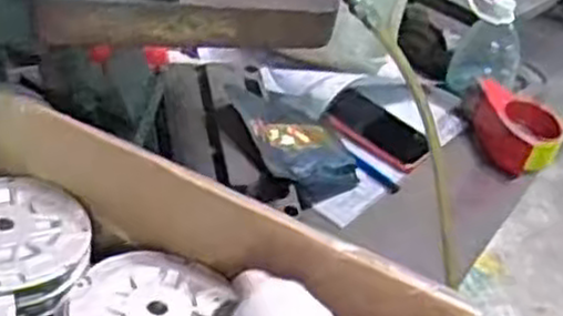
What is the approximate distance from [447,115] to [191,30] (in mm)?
542

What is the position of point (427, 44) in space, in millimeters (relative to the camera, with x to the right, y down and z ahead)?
(267, -209, 1593)

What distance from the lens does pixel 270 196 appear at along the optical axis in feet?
2.922

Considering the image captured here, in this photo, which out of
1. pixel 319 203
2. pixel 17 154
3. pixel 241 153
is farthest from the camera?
pixel 319 203

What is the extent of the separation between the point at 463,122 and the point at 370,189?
198 mm

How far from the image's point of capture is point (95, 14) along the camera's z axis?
0.679 metres

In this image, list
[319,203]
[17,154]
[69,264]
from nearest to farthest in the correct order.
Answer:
[69,264], [17,154], [319,203]

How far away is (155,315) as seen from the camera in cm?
64.2

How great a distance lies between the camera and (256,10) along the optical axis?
2.358 feet

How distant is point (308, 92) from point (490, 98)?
243 mm

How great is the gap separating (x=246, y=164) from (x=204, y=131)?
0.068m

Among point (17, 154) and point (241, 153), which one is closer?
point (17, 154)

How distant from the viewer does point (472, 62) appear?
1.290 metres

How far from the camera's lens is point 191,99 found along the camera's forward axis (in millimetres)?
973

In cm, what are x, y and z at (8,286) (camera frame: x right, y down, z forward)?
(-20.6, 9.7, 62.4)

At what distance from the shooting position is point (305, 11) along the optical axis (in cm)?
73.3

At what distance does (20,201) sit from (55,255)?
7.2 centimetres

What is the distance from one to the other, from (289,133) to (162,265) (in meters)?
0.341

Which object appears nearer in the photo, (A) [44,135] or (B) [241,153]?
(A) [44,135]

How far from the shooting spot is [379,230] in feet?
3.497

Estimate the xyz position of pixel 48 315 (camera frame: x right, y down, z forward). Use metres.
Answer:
(-0.189, 0.128, 0.674)

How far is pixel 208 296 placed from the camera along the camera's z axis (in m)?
0.668

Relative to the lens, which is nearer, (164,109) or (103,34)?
(103,34)
